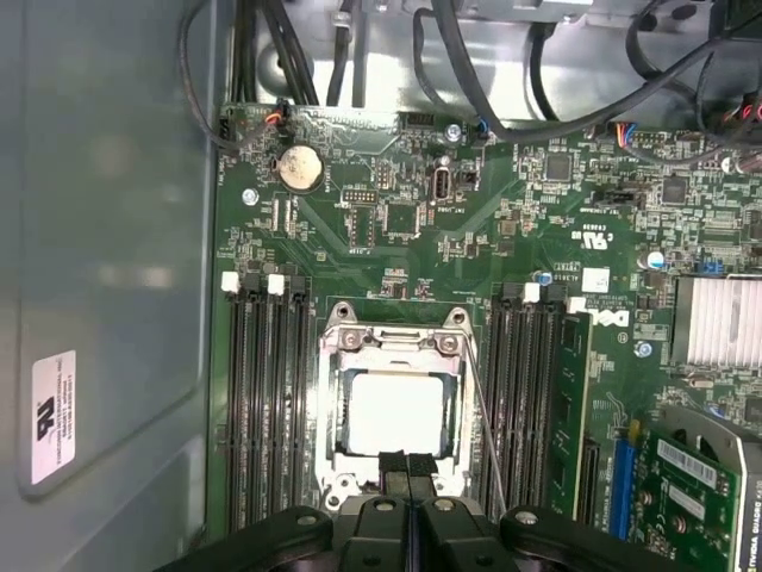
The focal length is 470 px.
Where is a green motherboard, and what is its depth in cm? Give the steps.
Pixel: (387, 219)
Edge pixels: (213, 322), (673, 322)
Size in pixels = 673 - 213 = 460 px
Actual size ≈ 22.7 cm
Distance from the camera = focal length · actual size / size in pixels = 470 · 22.7 / 460 = 23.2 cm
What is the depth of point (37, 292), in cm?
11.0
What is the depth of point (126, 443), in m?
0.16
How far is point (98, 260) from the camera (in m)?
0.14
